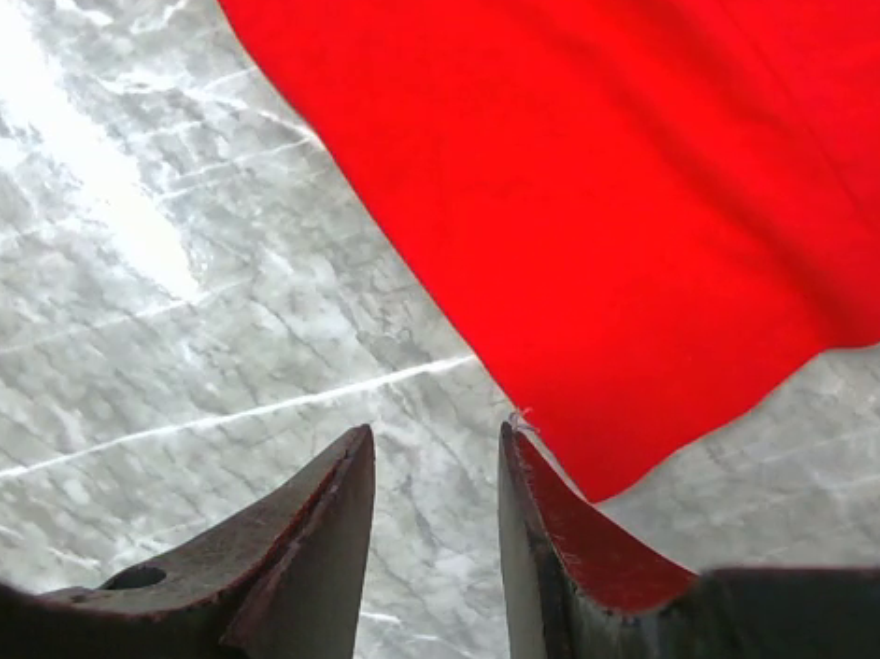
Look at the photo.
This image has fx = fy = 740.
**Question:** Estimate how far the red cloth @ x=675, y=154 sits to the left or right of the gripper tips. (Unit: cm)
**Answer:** right: 7.1 cm

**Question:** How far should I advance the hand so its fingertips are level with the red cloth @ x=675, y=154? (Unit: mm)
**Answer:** 110 mm

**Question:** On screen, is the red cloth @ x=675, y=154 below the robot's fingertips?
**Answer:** no

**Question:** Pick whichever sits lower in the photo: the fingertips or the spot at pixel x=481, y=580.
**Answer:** the spot at pixel x=481, y=580

